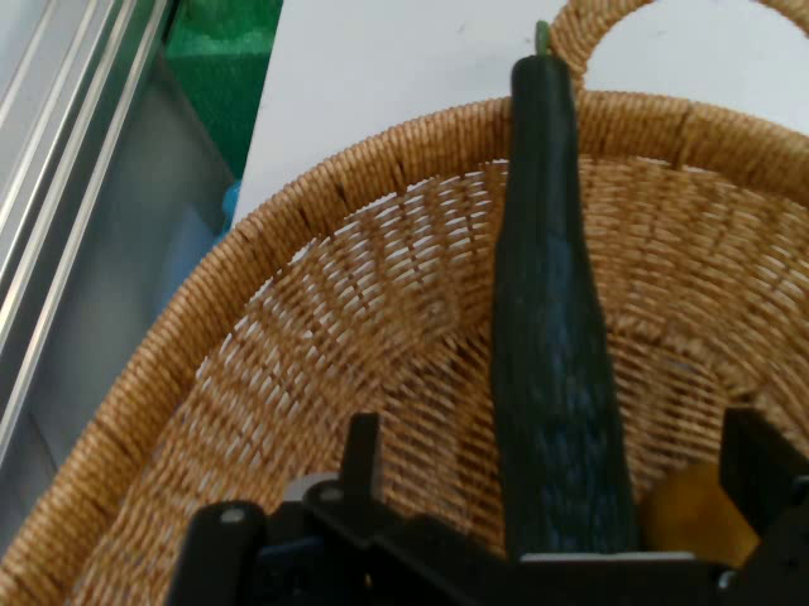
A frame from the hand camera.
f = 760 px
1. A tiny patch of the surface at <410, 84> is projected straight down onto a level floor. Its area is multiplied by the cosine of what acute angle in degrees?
about 0 degrees
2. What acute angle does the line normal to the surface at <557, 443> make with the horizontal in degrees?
about 71 degrees
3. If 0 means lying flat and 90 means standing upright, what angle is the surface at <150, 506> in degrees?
about 76 degrees
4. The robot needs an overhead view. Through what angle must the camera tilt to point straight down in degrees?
about 32 degrees
